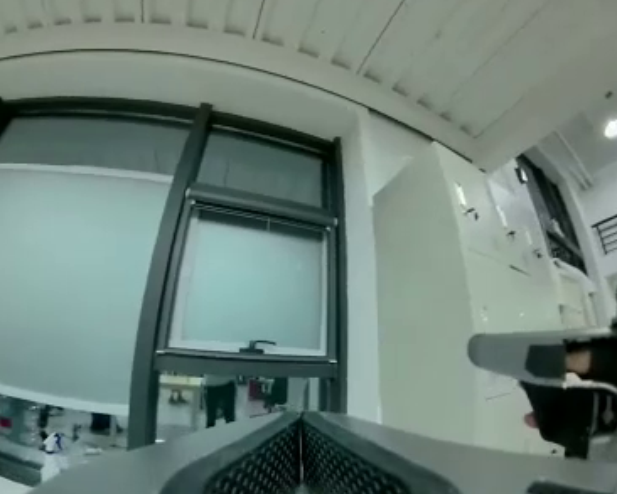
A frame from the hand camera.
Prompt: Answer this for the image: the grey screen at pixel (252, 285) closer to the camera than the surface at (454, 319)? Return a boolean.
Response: false

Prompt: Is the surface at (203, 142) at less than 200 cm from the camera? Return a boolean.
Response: true

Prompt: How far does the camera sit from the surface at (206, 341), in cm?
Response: 105.4

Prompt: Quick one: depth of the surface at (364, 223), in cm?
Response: 127.6

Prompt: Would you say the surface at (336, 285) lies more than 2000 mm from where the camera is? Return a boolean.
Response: false

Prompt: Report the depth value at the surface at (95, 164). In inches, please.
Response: 49.1

